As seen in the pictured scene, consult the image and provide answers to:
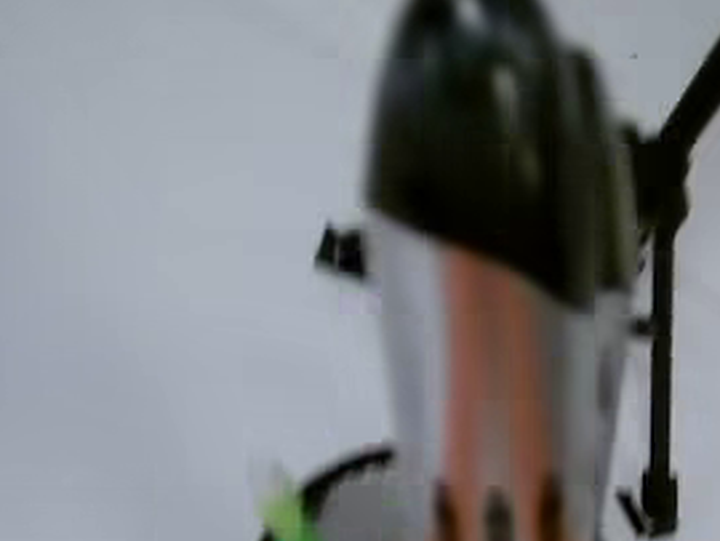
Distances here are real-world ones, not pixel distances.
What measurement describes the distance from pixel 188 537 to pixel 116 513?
23mm

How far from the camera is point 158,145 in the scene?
422 millimetres

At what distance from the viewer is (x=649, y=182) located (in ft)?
1.108

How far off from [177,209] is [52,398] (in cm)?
10.7

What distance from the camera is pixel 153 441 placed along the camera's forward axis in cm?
31.9

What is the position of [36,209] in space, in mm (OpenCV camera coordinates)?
(-119, -21, 379)

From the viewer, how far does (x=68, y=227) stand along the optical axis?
37.6 centimetres

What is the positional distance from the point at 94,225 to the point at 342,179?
0.113 meters

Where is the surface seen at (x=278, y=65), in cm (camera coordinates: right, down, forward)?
(-3.8, -10.0, 47.8)

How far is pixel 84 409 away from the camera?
32.0 cm

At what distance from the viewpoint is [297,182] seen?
43.1cm

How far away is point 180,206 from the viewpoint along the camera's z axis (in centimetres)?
40.1

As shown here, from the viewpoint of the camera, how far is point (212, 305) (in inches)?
14.51

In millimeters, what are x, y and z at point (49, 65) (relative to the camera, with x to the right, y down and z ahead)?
(-128, -85, 434)

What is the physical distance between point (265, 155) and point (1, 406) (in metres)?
0.172

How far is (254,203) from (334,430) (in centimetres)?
11.8

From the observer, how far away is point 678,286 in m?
0.456

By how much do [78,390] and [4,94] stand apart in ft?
0.494
